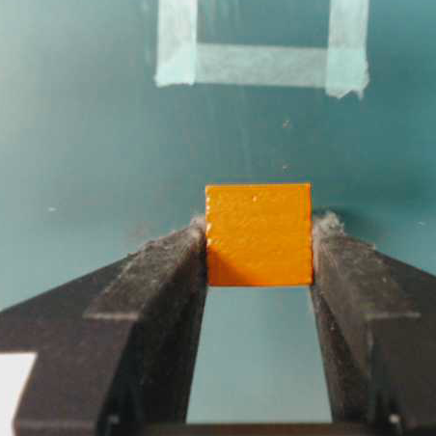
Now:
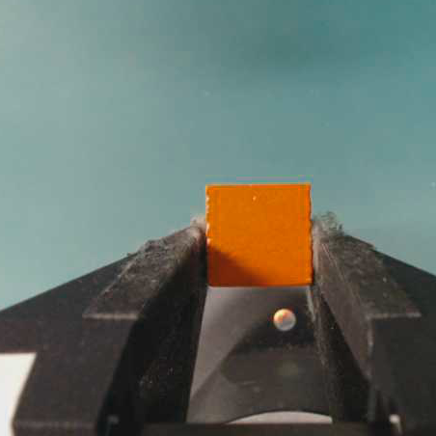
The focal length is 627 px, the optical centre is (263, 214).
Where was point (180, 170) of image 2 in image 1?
out of view
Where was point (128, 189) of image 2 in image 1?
out of view
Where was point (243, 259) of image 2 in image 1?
moved
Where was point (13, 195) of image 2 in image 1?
out of view
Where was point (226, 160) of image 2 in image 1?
out of view
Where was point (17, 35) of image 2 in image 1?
out of view
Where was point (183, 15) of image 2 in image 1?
out of view
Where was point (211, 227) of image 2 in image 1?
moved
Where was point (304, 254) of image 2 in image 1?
moved
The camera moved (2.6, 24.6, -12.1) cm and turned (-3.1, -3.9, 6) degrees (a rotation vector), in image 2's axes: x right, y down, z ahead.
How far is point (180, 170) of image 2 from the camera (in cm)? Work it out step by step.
In image 1: out of view, so can't triangulate
Estimated depth ≈ 32.3 cm
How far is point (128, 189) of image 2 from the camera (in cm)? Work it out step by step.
In image 1: out of view, so can't triangulate
Estimated depth ≈ 32.4 cm
